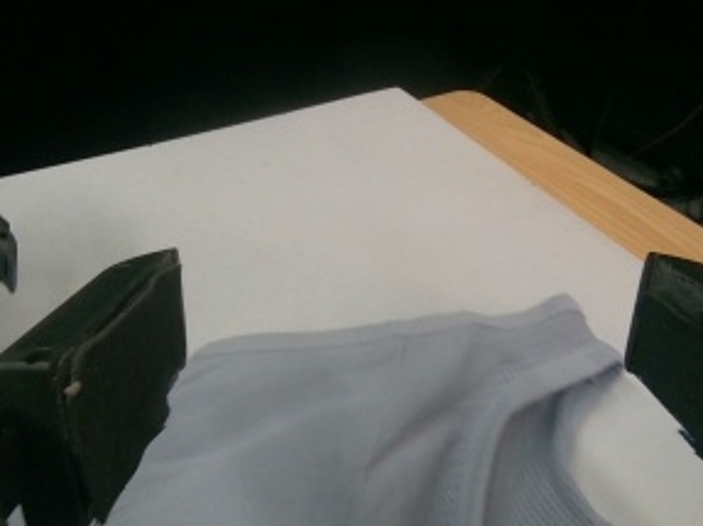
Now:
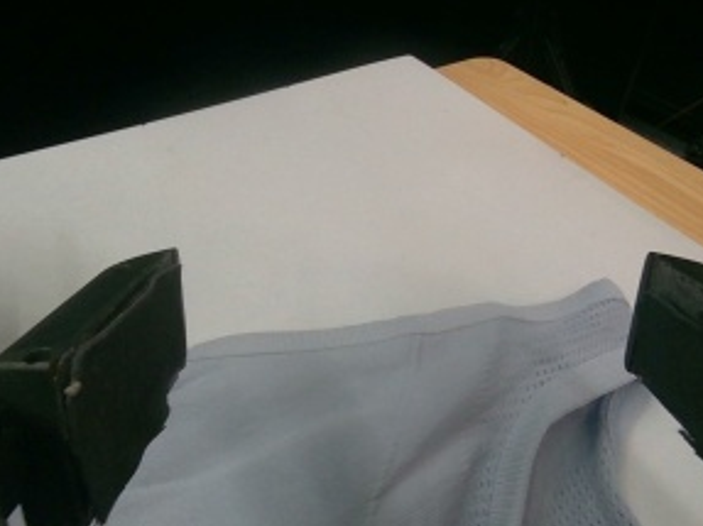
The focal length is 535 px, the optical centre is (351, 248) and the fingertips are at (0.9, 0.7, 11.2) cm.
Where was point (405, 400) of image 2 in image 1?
[390, 390]
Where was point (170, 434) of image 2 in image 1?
[175, 427]
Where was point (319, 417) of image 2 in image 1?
[315, 404]
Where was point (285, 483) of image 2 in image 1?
[285, 459]
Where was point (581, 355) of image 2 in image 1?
[541, 358]
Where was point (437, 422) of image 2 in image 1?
[417, 409]
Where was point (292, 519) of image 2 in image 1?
[293, 488]
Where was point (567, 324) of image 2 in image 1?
[529, 331]
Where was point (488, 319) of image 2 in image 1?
[463, 325]
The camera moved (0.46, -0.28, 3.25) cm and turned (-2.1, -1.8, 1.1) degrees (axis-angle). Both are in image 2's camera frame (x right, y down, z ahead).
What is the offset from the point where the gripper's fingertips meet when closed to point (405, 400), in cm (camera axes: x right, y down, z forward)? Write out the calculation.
Match in image 1: (390, 390)
Lens distortion: small
Without the rotation = (390, 390) rotated by (2.1, 1.8, -1.1) degrees = (409, 369)
Parallax in y = 369 - 400 = -31 px
Pixels from centre = 369 - 248 = 121 px
Depth = (focal length × move down - pixels from centre × move ahead) / parallax = (535 × (-0.28) - 121 × 3.25) / (-31) = (-149.8 - 393.25) / (-31) = -543.05 / (-31) = 17.5 cm
Right of the camera = (x - centre x) × depth / focal length = (405 - 351) × 17.5 / 535 = 1.8 cm
Down from the camera = (y - centre y) × depth / focal length = (400 - 248) × 17.5 / 535 = 5.0 cm
From the fingertips = (right, down, depth) - fingertips = (1.8, 5.0, 17.5) - (0.9, 0.7, 11.2) = (0.9, 4.3, 6.3) cm
Would closing now pinch that exact spot? no
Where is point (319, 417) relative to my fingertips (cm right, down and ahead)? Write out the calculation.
Match in image 1: (315, 404)
Lens distortion: small
Without the rotation = (315, 404) rotated by (2.1, 1.8, -1.1) degrees = (335, 383)
Parallax in y = 383 - 417 = -34 px
Pixels from centre = 383 - 248 = 135 px
Depth = (focal length × move down - pixels from centre × move ahead) / parallax = (535 × (-0.28) - 135 × 3.25) / (-34) = (-149.8 - 438.75) / (-34) = -588.55 / (-34) = 17.3 cm
Right of the camera = (x - centre x) × depth / focal length = (319 - 351) × 17.3 / 535 = -1.0 cm
Down from the camera = (y - centre y) × depth / focal length = (417 - 248) × 17.3 / 535 = 5.5 cm
From the fingertips = (right, down, depth) - fingertips = (-1.0, 5.5, 17.3) - (0.9, 0.7, 11.2) = (-1.9, 4.8, 6.1) cm
Would closing now pinch that exact spot? no
